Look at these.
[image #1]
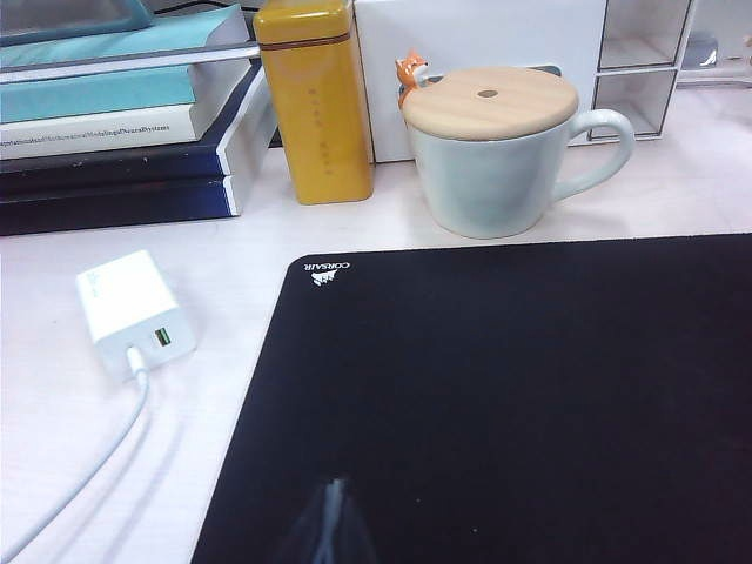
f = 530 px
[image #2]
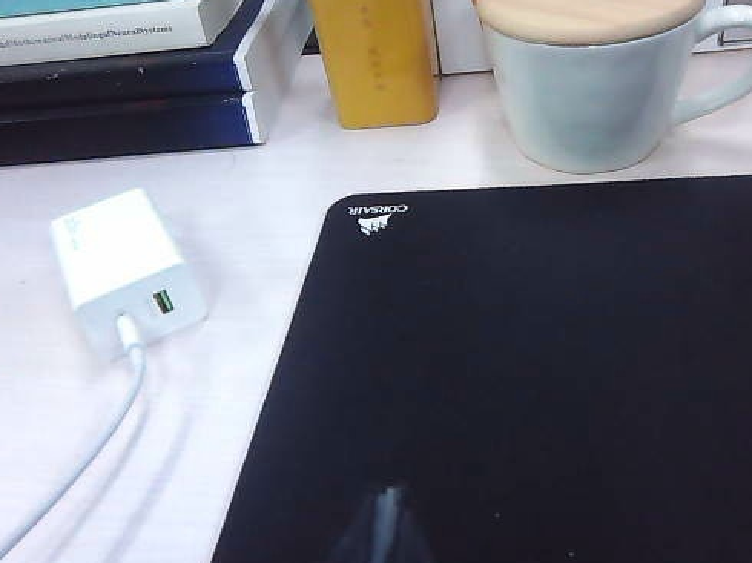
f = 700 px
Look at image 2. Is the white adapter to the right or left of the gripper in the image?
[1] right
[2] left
[2] left
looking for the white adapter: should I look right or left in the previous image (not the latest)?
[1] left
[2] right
[1] left
